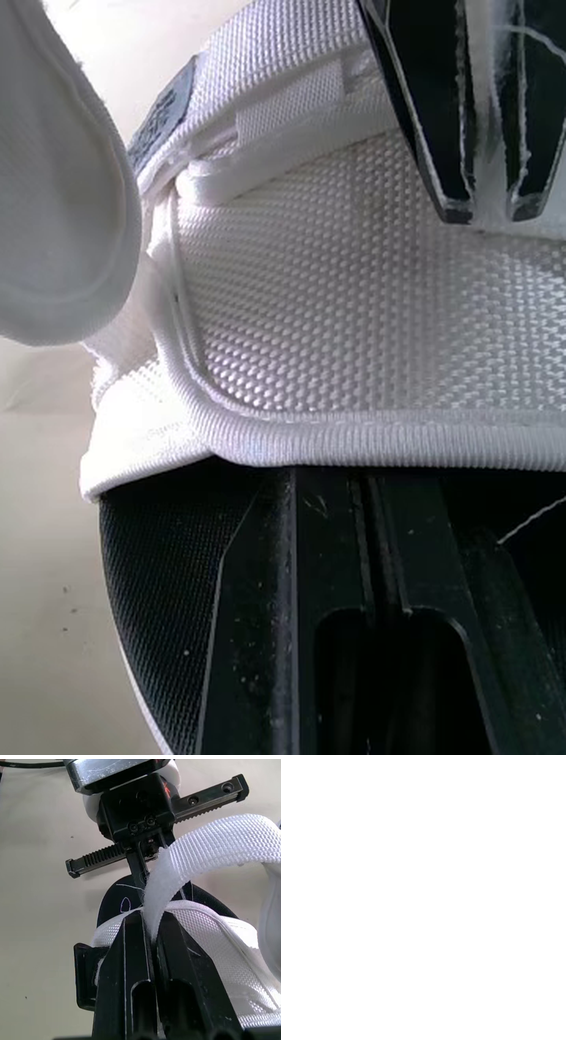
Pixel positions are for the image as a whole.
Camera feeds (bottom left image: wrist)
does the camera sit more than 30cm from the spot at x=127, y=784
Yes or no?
No.
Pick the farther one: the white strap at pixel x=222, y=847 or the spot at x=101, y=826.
The spot at x=101, y=826.
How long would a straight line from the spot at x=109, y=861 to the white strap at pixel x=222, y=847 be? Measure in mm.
Approx. 107mm.
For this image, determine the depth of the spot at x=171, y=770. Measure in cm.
Approx. 14.4cm.
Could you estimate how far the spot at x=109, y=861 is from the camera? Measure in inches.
Approx. 6.5in.
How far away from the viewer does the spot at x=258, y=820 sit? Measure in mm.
Approx. 74mm.
